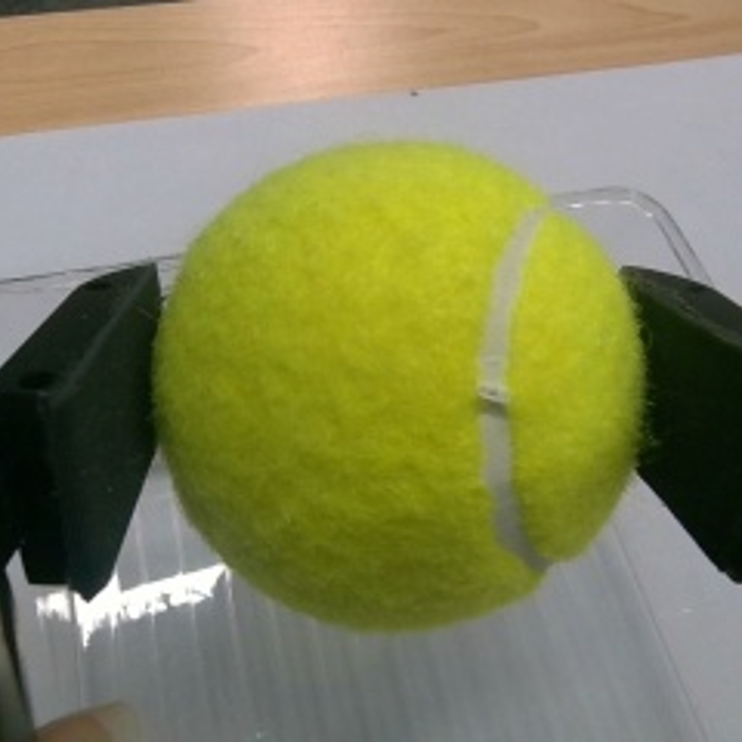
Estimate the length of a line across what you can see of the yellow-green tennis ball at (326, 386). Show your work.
Physical size ≈ 6.7 cm
Edges: (156, 386), (641, 386)
Size in pixels = 641 − 156 = 485 px
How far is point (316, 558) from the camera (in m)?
0.083
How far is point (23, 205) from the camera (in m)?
0.231
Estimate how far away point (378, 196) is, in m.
0.083
